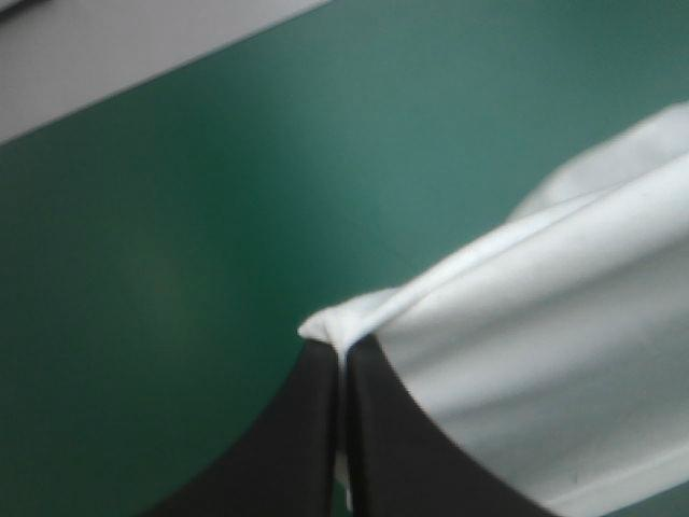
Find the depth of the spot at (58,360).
The camera is 0.476 m from the spot at (58,360).
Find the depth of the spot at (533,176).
The camera is 0.458 m from the spot at (533,176).
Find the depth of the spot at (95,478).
The camera is 0.430 m from the spot at (95,478).
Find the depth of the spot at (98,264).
The camera is 0.505 m from the spot at (98,264).
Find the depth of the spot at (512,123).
The camera is 0.481 m from the spot at (512,123).
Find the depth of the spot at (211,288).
The camera is 0.475 m from the spot at (211,288).
